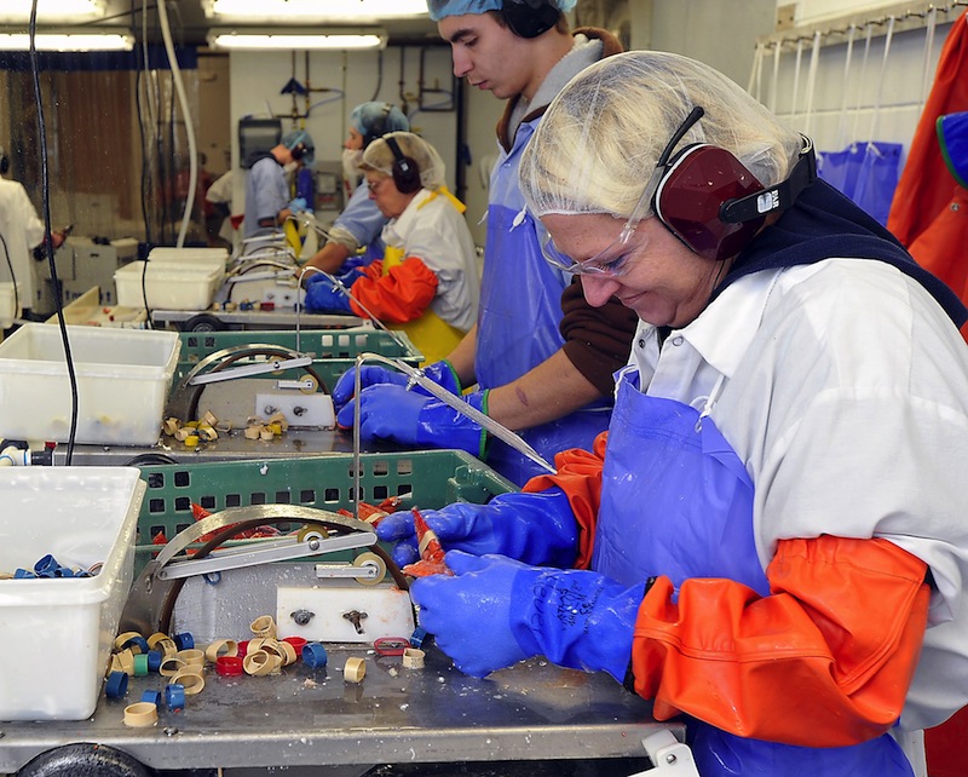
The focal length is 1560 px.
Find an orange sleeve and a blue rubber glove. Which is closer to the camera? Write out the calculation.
Orange sleeve: pixel (789, 644), depth ≈ 167.9 cm
Blue rubber glove: pixel (526, 614), depth ≈ 186.1 cm
Depths: 167.9 < 186.1
Closer: orange sleeve
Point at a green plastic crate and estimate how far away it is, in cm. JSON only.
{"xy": [309, 487], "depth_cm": 273.0}
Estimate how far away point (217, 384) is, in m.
3.35
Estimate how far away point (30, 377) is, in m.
2.74
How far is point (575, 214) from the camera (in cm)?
192.5
